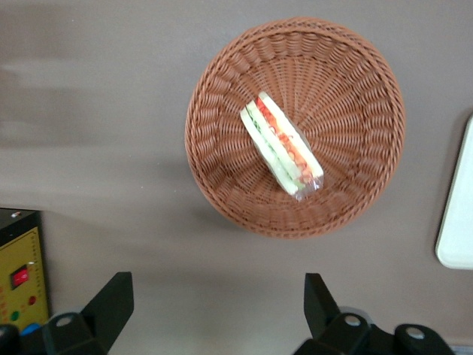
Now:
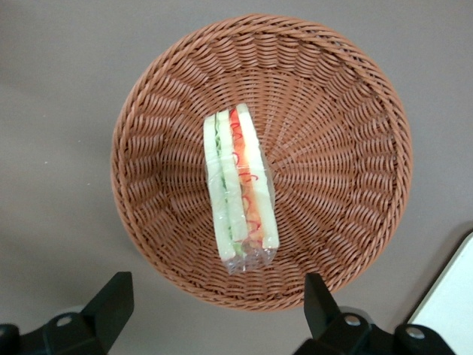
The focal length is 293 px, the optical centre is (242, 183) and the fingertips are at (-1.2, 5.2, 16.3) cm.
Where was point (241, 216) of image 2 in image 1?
[292, 163]
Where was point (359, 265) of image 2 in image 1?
[387, 172]
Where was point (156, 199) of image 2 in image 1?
[226, 182]
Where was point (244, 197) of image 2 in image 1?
[289, 151]
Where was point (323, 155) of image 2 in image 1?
[332, 104]
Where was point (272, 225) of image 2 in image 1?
[314, 162]
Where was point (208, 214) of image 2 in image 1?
[265, 179]
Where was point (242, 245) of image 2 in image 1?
[300, 181]
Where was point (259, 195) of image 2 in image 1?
[298, 146]
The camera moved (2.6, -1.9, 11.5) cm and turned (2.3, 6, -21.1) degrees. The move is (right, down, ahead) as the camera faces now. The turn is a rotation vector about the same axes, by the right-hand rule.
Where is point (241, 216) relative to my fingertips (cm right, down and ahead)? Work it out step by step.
Match in image 1: (292, 163)
Lens distortion: small
With the camera's turn undone = (292, 163) rotated by (-2.3, -6, 21.1) degrees = (263, 188)
Parallax in y = 188 - 216 = -28 px
Pixels from centre = 188 - 183 = 5 px
Depth = (focal length · move down - pixels from centre · move ahead) / parallax = (293 · (-1.9) - 5 · 11.5) / (-28) = (-556.7 - 57.5) / (-28) = -614.2 / (-28) = 21.9 cm
Right of the camera = (x - centre x) · depth / focal length = (241 - 242) · 21.9 / 293 = -0.1 cm
Down from the camera = (y - centre y) · depth / focal length = (216 - 183) · 21.9 / 293 = 2.5 cm
Offset = (right, down, depth) - fingertips = (-0.1, 2.5, 21.9) - (-1.2, 5.2, 16.3) = (1.1, -2.7, 5.6) cm
Between the fingers? no
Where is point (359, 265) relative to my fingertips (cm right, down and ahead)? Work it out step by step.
Match in image 1: (387, 172)
Lens distortion: small
With the camera's turn undone = (387, 172) rotated by (-2.3, -6, 21.1) degrees = (344, 229)
Parallax in y = 229 - 265 = -36 px
Pixels from centre = 229 - 183 = 46 px
Depth = (focal length · move down - pixels from centre · move ahead) / parallax = (293 · (-1.9) - 46 · 11.5) / (-36) = (-556.7 - 529) / (-36) = -1085.7 / (-36) = 30.2 cm
Right of the camera = (x - centre x) · depth / focal length = (359 - 242) · 30.2 / 293 = 12.1 cm
Down from the camera = (y - centre y) · depth / focal length = (265 - 183) · 30.2 / 293 = 8.5 cm
Offset = (right, down, depth) - fingertips = (12.1, 8.5, 30.2) - (-1.2, 5.2, 16.3) = (13.3, 3.3, 13.9) cm
Between the fingers? no
